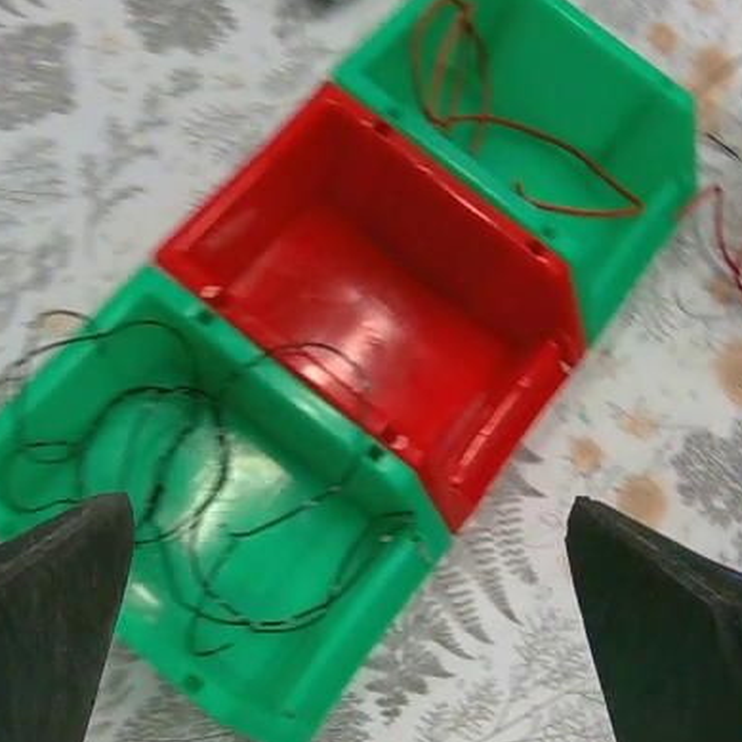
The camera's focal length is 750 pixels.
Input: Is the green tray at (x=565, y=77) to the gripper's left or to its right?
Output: right
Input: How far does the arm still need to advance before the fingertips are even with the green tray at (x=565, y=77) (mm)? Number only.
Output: 316
